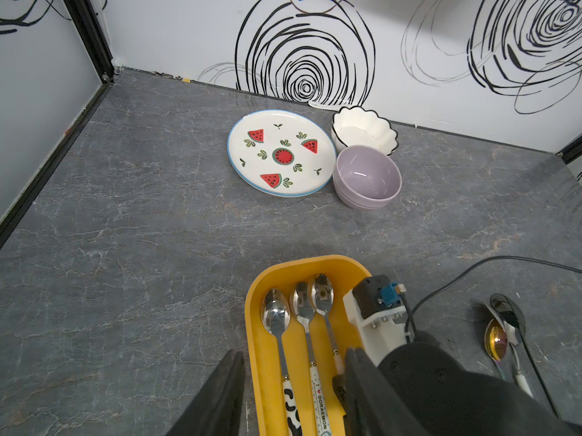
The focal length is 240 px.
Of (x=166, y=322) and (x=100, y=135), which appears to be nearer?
(x=166, y=322)

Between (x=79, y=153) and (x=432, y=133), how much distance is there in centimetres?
73.3

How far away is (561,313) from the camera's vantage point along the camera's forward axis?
40.9 centimetres

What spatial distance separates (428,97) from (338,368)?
60.0 cm

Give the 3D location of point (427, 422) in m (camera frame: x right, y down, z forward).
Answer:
(0.059, 0.082, 0.103)

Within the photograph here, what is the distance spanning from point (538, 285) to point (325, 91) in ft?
1.840

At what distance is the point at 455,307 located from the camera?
380mm

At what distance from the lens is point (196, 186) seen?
410mm

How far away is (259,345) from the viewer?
30.0 centimetres

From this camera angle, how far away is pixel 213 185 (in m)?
0.416

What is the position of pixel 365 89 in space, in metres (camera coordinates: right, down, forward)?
(0.177, -0.287, 0.583)

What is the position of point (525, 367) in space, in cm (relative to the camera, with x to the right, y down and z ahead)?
(34.6, 20.6, 35.2)

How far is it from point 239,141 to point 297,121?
0.135 metres

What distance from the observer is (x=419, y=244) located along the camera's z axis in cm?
42.9

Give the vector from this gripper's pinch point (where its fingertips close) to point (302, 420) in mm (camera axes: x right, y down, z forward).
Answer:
(12, 161, 176)

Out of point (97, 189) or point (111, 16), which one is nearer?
point (97, 189)

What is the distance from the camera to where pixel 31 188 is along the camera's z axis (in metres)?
0.409

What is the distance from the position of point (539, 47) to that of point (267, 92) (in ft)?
1.915

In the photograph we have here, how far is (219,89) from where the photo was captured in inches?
21.44

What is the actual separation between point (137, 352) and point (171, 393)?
0.060 metres

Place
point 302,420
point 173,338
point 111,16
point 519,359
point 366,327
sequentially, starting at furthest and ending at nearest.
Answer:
point 111,16 > point 519,359 > point 173,338 > point 302,420 > point 366,327

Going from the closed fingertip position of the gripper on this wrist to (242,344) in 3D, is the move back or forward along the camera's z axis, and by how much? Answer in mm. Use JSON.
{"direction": "forward", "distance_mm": 210}

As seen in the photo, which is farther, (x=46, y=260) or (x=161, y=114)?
(x=161, y=114)

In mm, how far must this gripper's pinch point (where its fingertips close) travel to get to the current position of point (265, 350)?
232

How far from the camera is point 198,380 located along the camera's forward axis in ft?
0.914

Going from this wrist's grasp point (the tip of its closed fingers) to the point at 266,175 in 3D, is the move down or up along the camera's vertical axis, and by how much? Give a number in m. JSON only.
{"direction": "up", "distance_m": 0.121}

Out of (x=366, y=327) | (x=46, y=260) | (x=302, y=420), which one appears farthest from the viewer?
(x=46, y=260)
